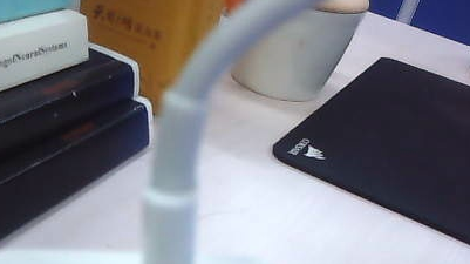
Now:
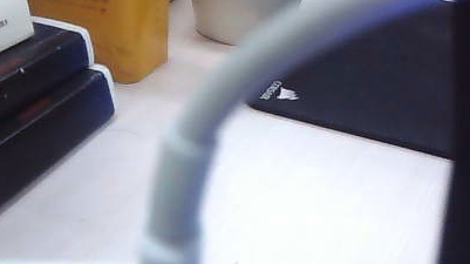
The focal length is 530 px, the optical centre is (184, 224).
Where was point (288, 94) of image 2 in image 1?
[316, 153]
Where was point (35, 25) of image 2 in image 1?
[91, 51]
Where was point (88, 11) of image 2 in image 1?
[139, 44]
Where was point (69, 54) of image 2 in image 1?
[118, 83]
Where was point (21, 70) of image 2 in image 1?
[73, 93]
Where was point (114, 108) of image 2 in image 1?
[149, 140]
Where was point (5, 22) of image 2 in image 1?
[64, 45]
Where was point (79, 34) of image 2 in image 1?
[129, 66]
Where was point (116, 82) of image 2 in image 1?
[155, 116]
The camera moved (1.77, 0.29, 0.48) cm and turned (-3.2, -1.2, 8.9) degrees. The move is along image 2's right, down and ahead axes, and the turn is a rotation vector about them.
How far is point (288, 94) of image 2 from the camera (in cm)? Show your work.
In image 1: (316, 153)
Lens distortion: small
With the camera's turn undone = (316, 153) rotated by (3.2, 1.2, -8.9) degrees = (314, 101)
Shift in x = 314 − 288 = 26 px
Pixels from centre = 314 − 184 = 130 px
Depth = (focal length × move right − pixels from centre × move ahead) / shift = (530 × 1.77 − 130 × 0.48) / 26 = (938.1 − 62.4) / 26 = 875.7 / 26 = 33.7 cm
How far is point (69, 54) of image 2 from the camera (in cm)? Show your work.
In image 1: (118, 83)
Lens distortion: small
With the camera's turn undone = (118, 83) rotated by (3.2, 1.2, -8.9) degrees = (105, 63)
Shift in x = 105 − 69 = 36 px
Pixels from centre = 105 − 184 = -79 px
Depth = (focal length × move right − pixels from centre × move ahead) / shift = (530 × 1.77 − (-79) × 0.48) / 36 = (938.1 − (-37.92)) / 36 = 976.02 / 36 = 27.1 cm
